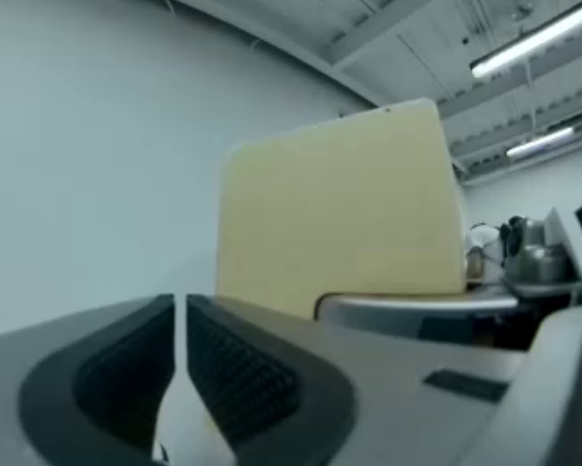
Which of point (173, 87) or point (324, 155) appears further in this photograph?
point (173, 87)

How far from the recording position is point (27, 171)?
0.679 m

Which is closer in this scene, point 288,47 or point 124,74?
point 124,74

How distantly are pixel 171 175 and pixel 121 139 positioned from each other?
11.51 inches

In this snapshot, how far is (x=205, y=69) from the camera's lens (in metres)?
1.362

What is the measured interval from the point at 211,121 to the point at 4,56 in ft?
3.652

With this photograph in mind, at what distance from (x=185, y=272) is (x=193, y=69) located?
1.134 meters

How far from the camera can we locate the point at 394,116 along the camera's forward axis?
175 mm

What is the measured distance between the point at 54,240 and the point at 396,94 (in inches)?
133.35

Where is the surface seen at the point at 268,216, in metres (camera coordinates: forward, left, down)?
(0.202, 0.016, -0.011)

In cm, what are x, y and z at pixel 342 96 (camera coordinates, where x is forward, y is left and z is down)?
(248.6, -55.5, -125.7)

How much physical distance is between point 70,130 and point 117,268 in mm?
629

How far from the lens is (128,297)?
0.971m

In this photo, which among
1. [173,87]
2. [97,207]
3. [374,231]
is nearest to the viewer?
[374,231]

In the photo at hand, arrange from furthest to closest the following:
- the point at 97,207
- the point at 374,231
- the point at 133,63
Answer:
the point at 133,63 → the point at 97,207 → the point at 374,231

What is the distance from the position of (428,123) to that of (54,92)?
130.7cm

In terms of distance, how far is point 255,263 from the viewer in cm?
20.3

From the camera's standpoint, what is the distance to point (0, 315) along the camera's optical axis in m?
0.606

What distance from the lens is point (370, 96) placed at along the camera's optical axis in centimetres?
257.3

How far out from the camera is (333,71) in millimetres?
2106

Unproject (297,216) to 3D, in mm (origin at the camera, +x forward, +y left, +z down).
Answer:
(194, -4, -11)

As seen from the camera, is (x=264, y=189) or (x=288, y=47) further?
(x=288, y=47)

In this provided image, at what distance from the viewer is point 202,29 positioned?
137.6 cm
